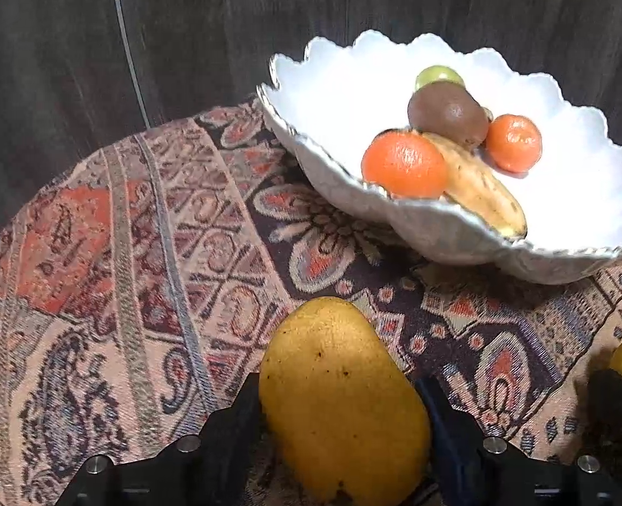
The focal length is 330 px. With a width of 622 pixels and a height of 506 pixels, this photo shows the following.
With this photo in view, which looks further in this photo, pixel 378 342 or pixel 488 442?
pixel 378 342

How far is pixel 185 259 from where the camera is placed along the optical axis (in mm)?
178

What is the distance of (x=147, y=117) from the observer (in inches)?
13.05

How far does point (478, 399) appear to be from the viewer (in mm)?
123

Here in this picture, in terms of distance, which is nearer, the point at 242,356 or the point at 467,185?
the point at 242,356

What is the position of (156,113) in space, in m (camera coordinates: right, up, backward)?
(-0.181, 0.165, -0.335)

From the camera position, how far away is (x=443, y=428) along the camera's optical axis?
0.08 m

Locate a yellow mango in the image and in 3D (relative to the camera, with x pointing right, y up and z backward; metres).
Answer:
(335, 362), at (0.007, -0.032, -0.094)

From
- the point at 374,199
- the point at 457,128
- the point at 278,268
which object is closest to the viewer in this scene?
the point at 374,199

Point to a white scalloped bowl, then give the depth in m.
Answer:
(454, 237), 0.111 m

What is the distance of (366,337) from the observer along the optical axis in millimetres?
103

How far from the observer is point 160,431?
0.12m

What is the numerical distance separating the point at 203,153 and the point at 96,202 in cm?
9.3

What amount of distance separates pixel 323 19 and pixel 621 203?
37.1 centimetres

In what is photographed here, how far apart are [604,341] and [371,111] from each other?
23.9 centimetres

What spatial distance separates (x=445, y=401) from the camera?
3.49 inches

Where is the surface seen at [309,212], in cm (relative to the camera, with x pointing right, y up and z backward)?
(-0.1, 2.4, -19.9)

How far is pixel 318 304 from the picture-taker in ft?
0.38

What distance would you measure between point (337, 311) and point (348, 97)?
0.667 feet
